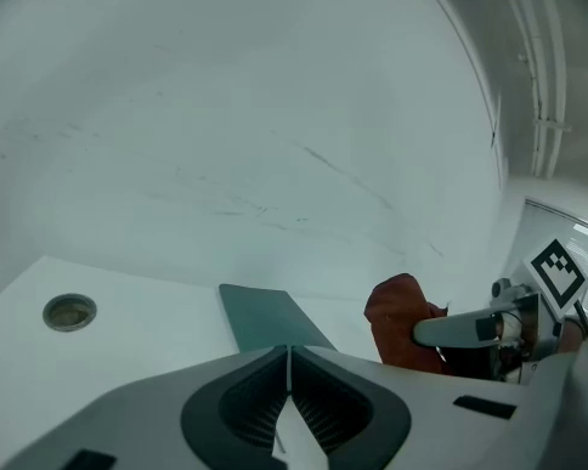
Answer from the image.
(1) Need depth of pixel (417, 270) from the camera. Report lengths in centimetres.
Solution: 75.1 cm
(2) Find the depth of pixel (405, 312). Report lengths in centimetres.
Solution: 16.1 cm
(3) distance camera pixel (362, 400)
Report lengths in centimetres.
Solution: 4.7 cm
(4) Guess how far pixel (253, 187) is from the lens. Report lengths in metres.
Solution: 0.334 m
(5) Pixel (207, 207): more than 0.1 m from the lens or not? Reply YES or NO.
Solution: YES
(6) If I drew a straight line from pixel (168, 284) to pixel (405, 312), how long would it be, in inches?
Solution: 13.8 in
